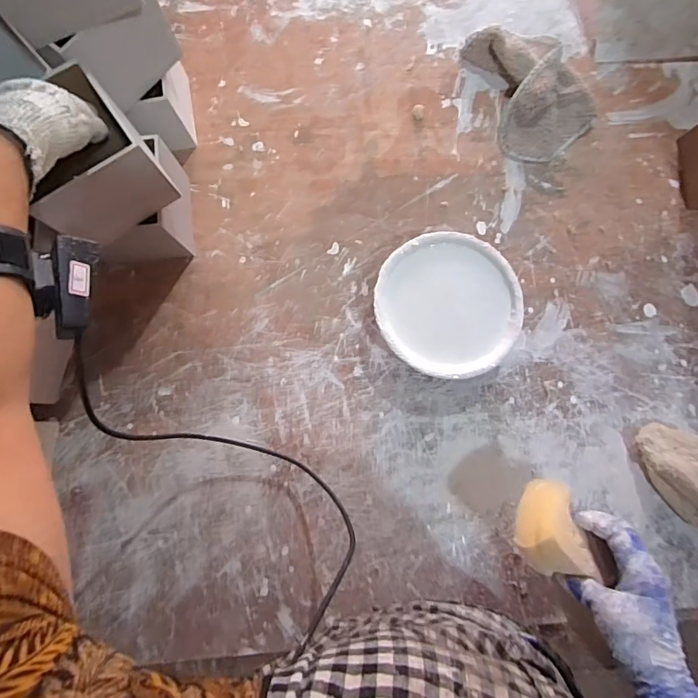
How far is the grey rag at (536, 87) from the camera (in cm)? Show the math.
Opposite edges: (488, 27), (549, 162)
Real size ~ 21.0 cm
Size in pixels = sqrt((549 - 488)**2 + (162 - 27)**2) = 148 px
Focal length ~ 460 px
Depth = focal length * real size / size in pixels = 460 * 21.0 / 148 = 65.3 cm
